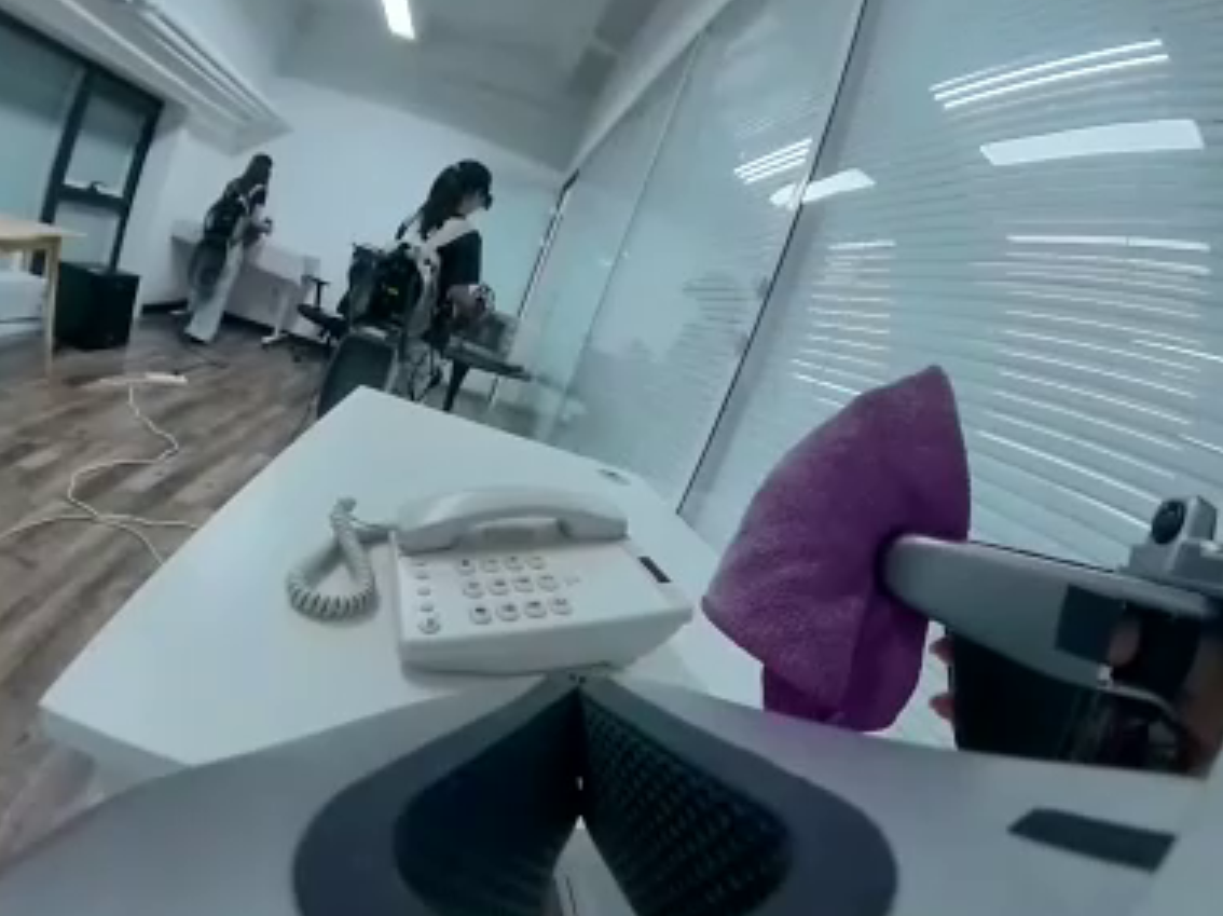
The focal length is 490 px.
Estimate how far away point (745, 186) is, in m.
1.009
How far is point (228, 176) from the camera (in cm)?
364.8
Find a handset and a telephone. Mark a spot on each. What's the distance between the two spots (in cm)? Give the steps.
Handset: pixel (431, 522), depth ≈ 37.1 cm
Telephone: pixel (519, 580), depth ≈ 35.3 cm
Difference across the image ≈ 8.1 cm
Depth difference = 37.1 - 35.3 = 1.8 cm
Straight-line distance = √(difference across the image² + depth difference²) = √(8.1² + 1.8²) = 8.3 cm
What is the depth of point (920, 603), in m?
0.136
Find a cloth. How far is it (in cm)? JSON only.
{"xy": [797, 597], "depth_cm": 15.4}
